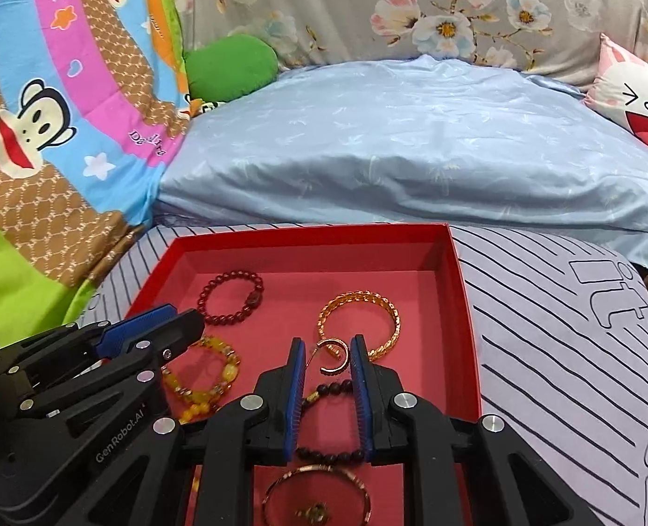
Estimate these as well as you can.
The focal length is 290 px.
Q: Give the depth of the spot at pixel (262, 445) relative to the camera. Reply in plain English.
A: The spot at pixel (262, 445) appears at a camera distance of 6.3cm.
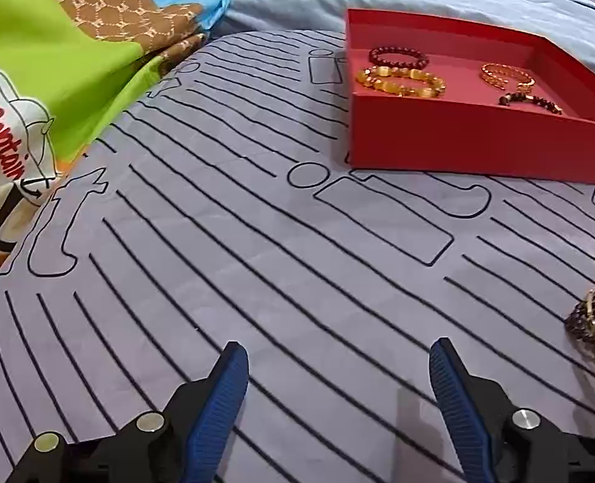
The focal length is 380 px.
Q: Give the depth of the spot at pixel (214, 302) relative to the camera. Reply in plain English.
A: The spot at pixel (214, 302) appears at a camera distance of 16.5cm.
